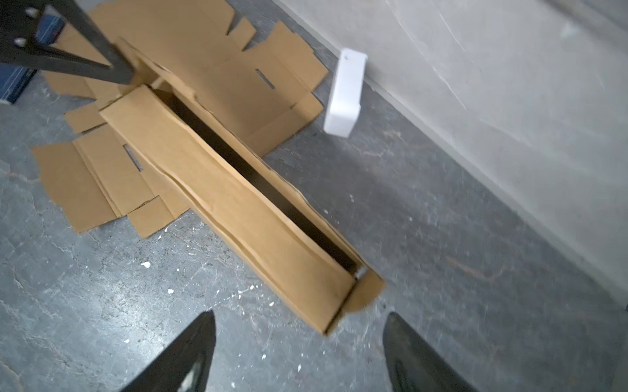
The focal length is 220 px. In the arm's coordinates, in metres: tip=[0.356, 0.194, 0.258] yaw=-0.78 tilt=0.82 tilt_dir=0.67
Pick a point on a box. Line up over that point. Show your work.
Box: pixel (240, 86)
Spot straight below the gripper: (283, 303)
Error right in the image ≈ -0.082 m
Error up in the image ≈ 0.354 m
Image right, in the arm's axes = (cos(yaw), sin(yaw)) = (cos(-0.78), sin(-0.78)) = (0.711, -0.703)
Image up, in the arm's axes = (-sin(yaw), cos(yaw)) = (0.703, 0.711)
Move = error right × image right + error up × image up = -0.082 × (0.711, -0.703) + 0.354 × (0.703, 0.711) = (0.191, 0.309) m
Goal = tip + move = (0.356, 0.194) + (0.191, 0.309) = (0.547, 0.503) m
Length of the move = √(0.191² + 0.309²) = 0.363 m
Lined up to begin with (within 0.02 m)? 0.363 ≥ 0.02, so no
